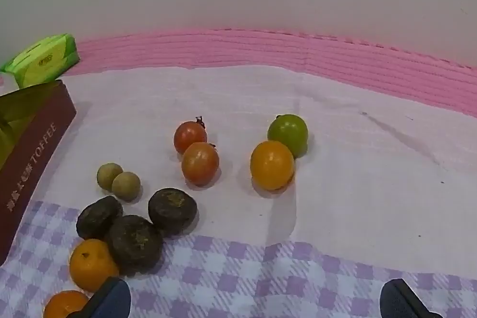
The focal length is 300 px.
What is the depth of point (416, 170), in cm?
25.3
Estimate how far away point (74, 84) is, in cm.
38.4
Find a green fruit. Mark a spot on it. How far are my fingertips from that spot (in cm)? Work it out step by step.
Where the fingertips would meet: pixel (256, 275), depth ≈ 12.9 cm
Green fruit: pixel (289, 129), depth ≈ 24.4 cm
Ahead = object depth − fingertip depth = 24.4 − 12.9 = 11.5 cm
Right of the fingertips ≈ 2.8 cm
Down from the fingertips ≈ -9.1 cm
Distance = √(ahead² + right² + down²) = √(11.5² + 2.8² + (-9.1)²) = 14.9 cm
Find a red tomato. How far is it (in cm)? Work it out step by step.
Pixel: (200, 157)
Edges: (193, 183), (206, 143)
Size in the image = √((206 − 193)² + (183 − 143)²) = 42 px
Actual size ≈ 3.4 cm
Depth = focal length × actual size / size in the image = 300 × 3.4 / 42 = 24.3 cm
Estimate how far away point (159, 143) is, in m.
0.28
